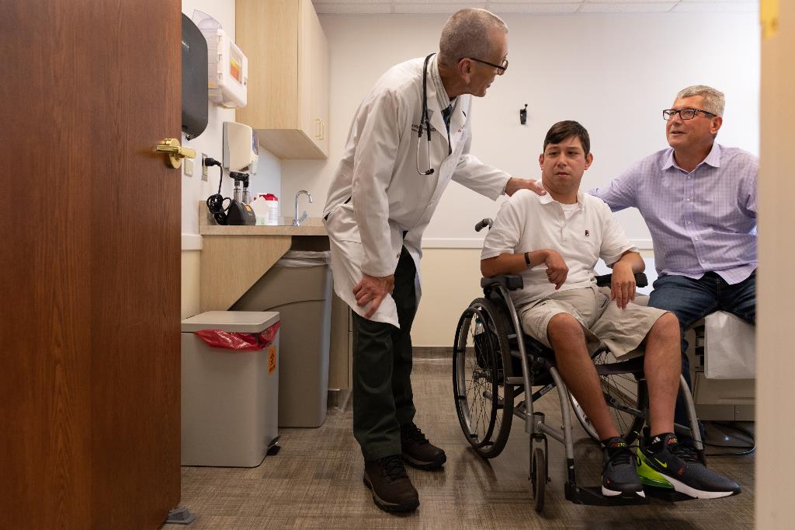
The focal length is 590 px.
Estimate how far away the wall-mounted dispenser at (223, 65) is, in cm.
232.2
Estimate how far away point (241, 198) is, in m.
2.408
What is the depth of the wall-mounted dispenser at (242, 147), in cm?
265.0
